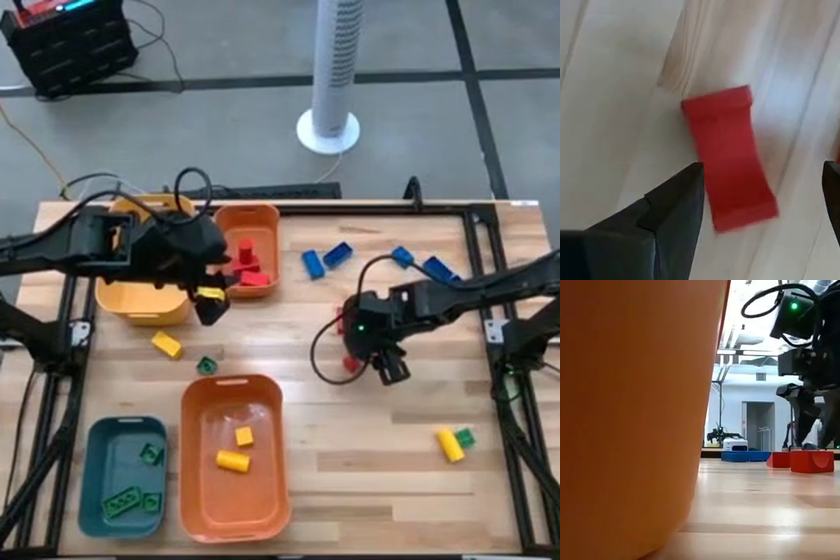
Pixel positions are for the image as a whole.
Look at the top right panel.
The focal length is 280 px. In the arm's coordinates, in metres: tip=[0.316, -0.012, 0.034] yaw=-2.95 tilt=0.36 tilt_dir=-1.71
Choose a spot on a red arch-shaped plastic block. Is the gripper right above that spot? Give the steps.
Red arch-shaped plastic block: pixel (729, 158)
Spot straight below the gripper: (753, 167)
Gap right in the image ≈ -0.011 m
Gap up in the image ≈ 0.004 m
Image right, in the arm's axes = (cos(yaw), sin(yaw)) = (cos(-2.95), sin(-2.95)) = (-0.982, -0.190)
Image up, in the arm's axes = (-sin(yaw), cos(yaw)) = (0.190, -0.982)
Move = gap right × image right + gap up × image up = -0.011 × (-0.982, -0.190) + 0.004 × (0.190, -0.982) = (0.012, -0.002) m
Target = tip + move = (0.316, -0.012) + (0.012, -0.002) = (0.328, -0.014) m
Distance to move = √(0.012² + (-0.002)²) = 0.012 m
Lined up (within 0.02 m)? 0.012 < 0.02, so yes
